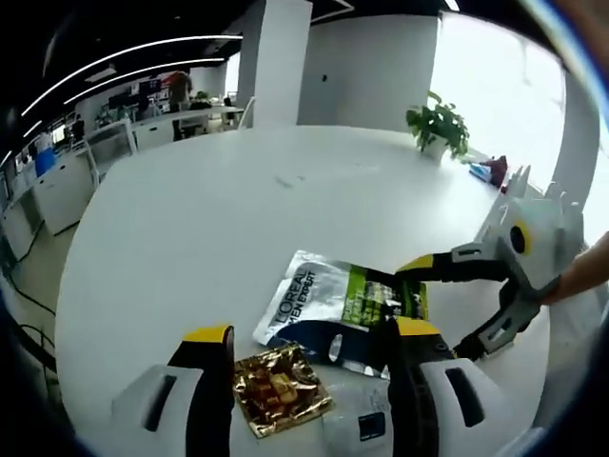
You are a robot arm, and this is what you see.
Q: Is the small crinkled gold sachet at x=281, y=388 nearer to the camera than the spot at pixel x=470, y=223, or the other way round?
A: It's the small crinkled gold sachet at x=281, y=388.
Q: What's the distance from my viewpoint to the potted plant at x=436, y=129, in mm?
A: Depth: 738 millimeters.
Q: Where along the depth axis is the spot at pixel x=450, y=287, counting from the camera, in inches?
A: The camera is 8.1 inches from the spot at pixel x=450, y=287.
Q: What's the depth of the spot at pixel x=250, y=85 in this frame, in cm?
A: I'd estimate 204.5 centimeters.
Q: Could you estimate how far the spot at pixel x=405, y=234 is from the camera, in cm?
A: That's 28.4 centimeters.
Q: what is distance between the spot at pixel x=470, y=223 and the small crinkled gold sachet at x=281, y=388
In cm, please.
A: Around 47.1 centimeters.
